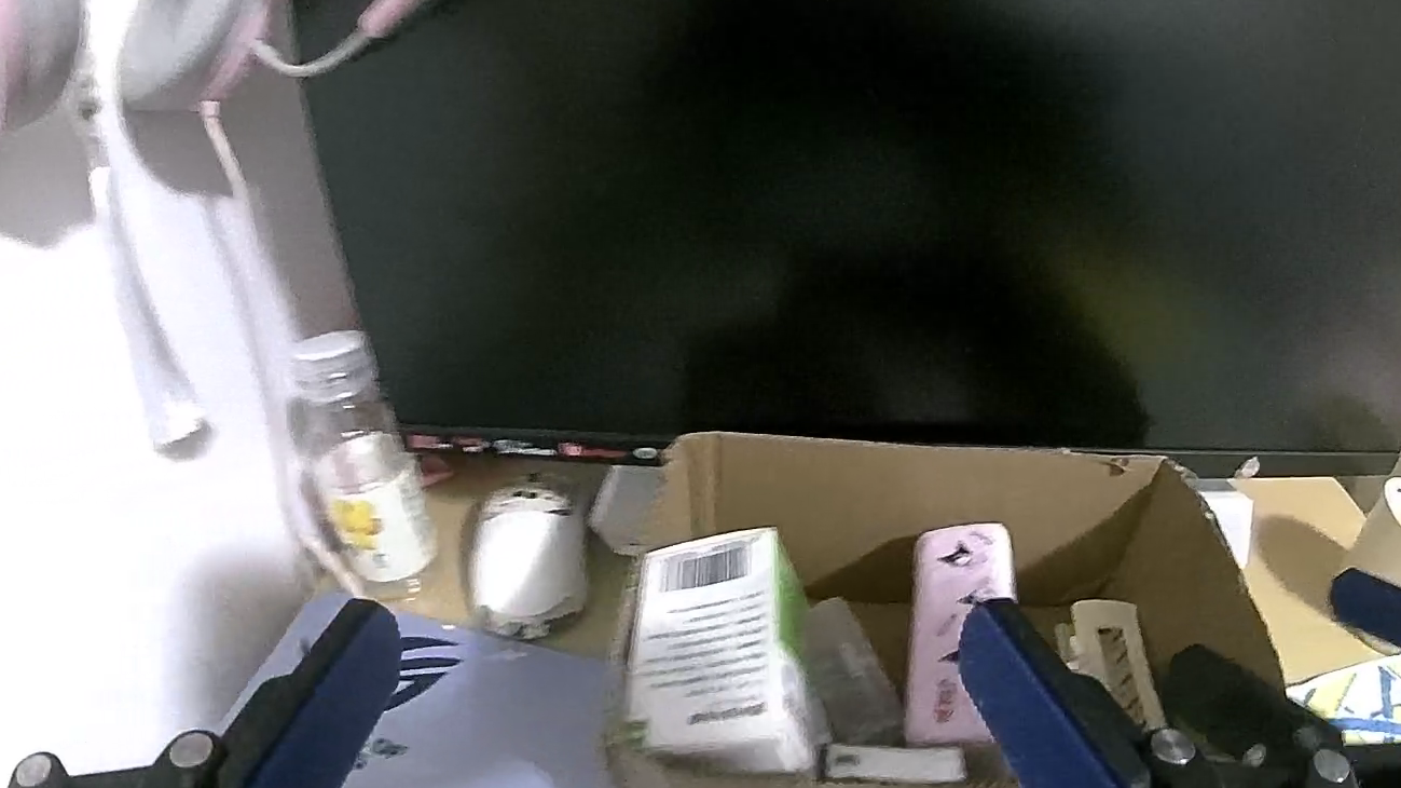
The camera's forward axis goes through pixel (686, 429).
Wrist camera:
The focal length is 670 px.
In inches, what is the displacement from the camera's optical center to the pink tissue pack? Use the axes x right, y down, z forward. (4.6, 2.5, 9.9)
xyz of the small bottle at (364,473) relative to the camera, in inches, axes x right, y down, z forward. (-6.1, 1.2, 11.9)
What is the position of the white mouse in inches, measured from the camera along the axes x right, y down, z forward? (-3.1, 2.9, 12.9)
